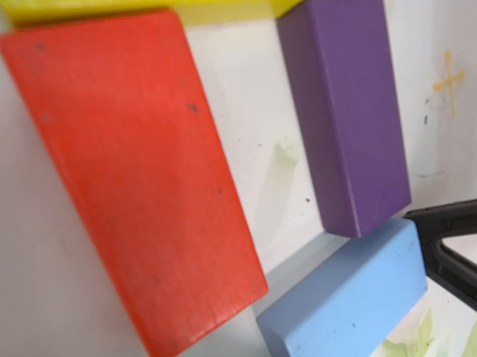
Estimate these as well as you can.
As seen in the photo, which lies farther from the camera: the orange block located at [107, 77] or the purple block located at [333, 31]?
The purple block

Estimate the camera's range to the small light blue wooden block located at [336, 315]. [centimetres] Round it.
About 9 cm

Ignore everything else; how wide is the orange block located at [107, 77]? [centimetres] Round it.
About 3 cm

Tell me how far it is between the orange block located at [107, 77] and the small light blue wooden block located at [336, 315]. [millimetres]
About 76 mm

